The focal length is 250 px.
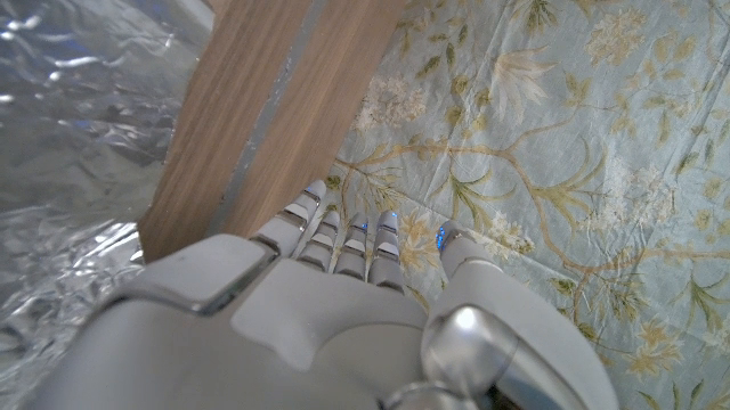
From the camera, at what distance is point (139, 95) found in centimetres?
10.7

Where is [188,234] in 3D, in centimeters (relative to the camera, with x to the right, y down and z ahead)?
(-12.2, 1.3, 17.1)

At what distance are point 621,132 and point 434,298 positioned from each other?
378 millimetres

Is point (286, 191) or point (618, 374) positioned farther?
point (618, 374)

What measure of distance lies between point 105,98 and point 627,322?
652 mm

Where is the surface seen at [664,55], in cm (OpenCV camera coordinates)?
(43.5, -21.6, 37.4)

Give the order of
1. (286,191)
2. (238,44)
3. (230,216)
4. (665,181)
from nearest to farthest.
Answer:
1. (238,44)
2. (230,216)
3. (286,191)
4. (665,181)

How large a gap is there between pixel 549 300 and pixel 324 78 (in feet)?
1.54

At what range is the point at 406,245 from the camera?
1.423ft

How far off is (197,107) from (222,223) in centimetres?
9.4

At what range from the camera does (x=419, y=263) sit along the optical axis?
0.43m

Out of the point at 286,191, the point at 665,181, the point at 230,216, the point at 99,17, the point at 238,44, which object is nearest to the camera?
the point at 99,17

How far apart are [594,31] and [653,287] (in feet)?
1.27

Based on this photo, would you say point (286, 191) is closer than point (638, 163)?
Yes

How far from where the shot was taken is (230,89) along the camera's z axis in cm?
15.3

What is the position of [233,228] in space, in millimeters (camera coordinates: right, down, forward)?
(-119, 12, 221)

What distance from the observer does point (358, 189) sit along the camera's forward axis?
17.32 inches

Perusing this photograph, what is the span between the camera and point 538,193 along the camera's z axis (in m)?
0.41

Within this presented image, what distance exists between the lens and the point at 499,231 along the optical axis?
0.42 meters

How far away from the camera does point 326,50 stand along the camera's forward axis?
248mm

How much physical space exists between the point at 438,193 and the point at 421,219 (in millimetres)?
50

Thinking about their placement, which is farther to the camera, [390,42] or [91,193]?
[390,42]

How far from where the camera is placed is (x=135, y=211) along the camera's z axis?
4.99 inches
